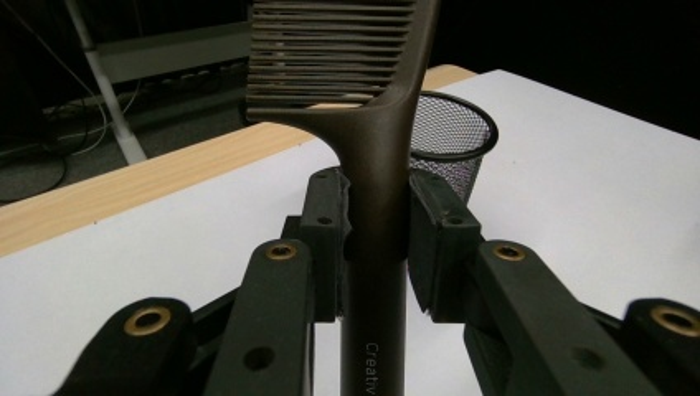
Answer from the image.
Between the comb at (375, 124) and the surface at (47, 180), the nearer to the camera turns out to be the comb at (375, 124).
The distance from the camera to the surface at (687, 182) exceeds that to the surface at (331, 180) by 27.4 cm.
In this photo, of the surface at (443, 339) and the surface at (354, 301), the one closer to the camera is the surface at (354, 301).
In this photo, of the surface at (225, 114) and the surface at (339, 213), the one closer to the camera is the surface at (339, 213).
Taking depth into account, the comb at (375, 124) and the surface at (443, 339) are 18.0 cm apart.
